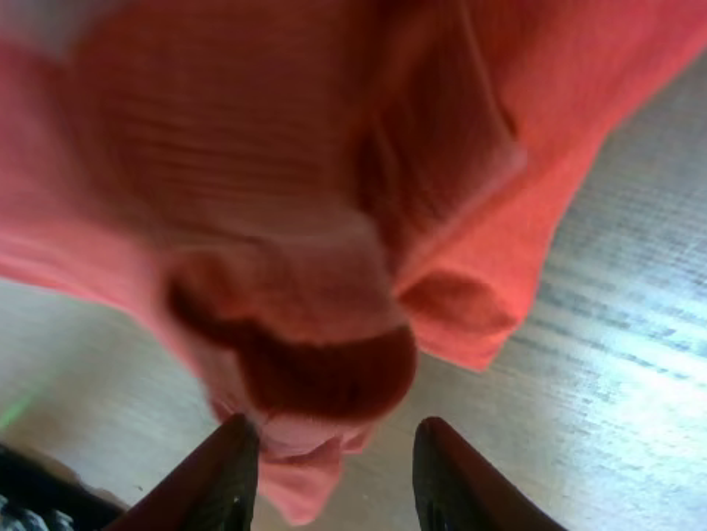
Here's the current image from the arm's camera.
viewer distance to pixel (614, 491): 18 cm
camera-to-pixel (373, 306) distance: 13 cm
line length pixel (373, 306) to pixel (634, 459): 12 cm
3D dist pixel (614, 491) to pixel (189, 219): 18 cm
